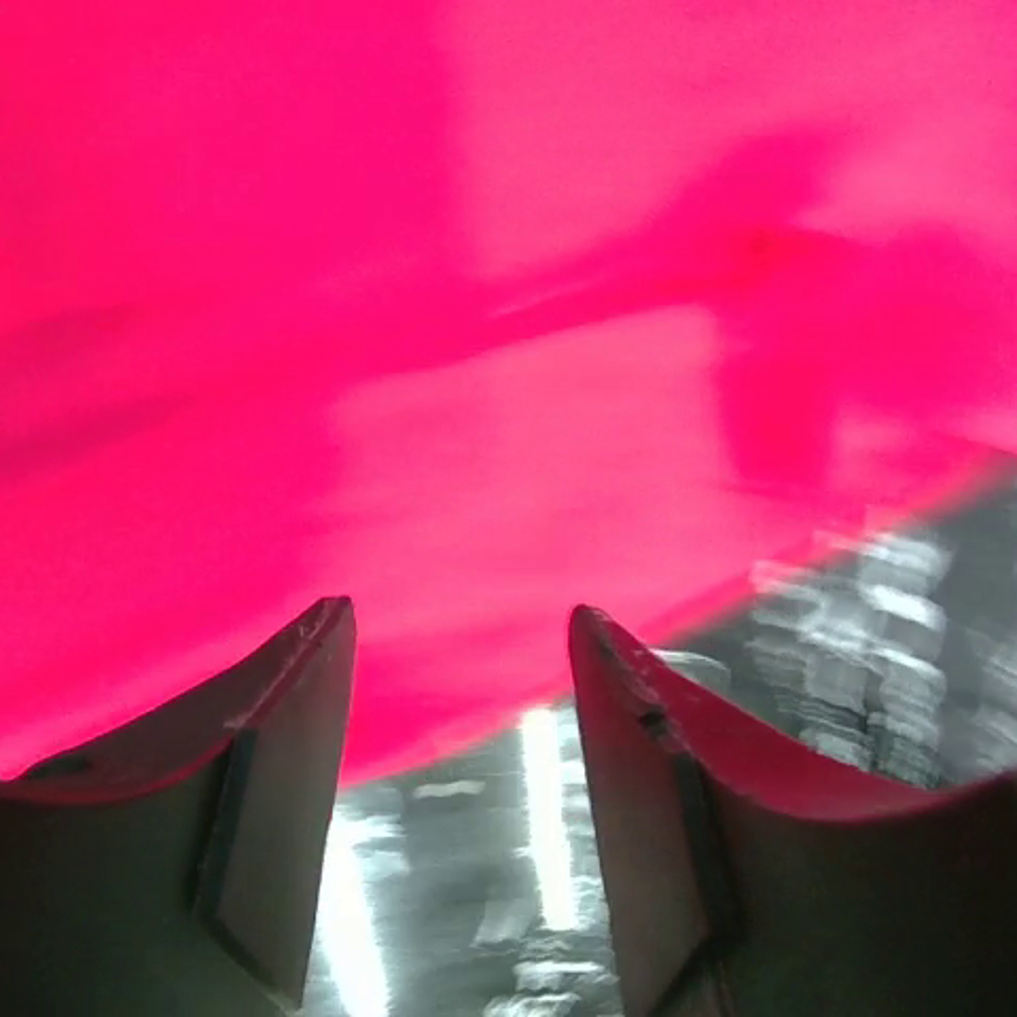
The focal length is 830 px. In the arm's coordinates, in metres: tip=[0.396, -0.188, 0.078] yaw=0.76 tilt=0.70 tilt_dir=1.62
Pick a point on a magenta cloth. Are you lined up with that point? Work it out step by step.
Magenta cloth: pixel (471, 316)
Spot straight below the gripper: (333, 511)
Error right in the image ≈ 0.036 m
Error up in the image ≈ 0.045 m
Image right, in the arm's axes = (cos(yaw), sin(yaw)) = (cos(0.76), sin(0.76)) = (0.725, 0.689)
Image up, in the arm's axes = (-sin(yaw), cos(yaw)) = (-0.689, 0.725)
Move = error right × image right + error up × image up = 0.036 × (0.725, 0.689) + 0.045 × (-0.689, 0.725) = (-0.005, 0.057) m
Goal = tip + move = (0.396, -0.188) + (-0.005, 0.057) = (0.391, -0.131) m
Length of the move = √((-0.005)² + 0.057²) = 0.057 m
Lined up (within 0.02 m)? 0.057 ≥ 0.02, so no
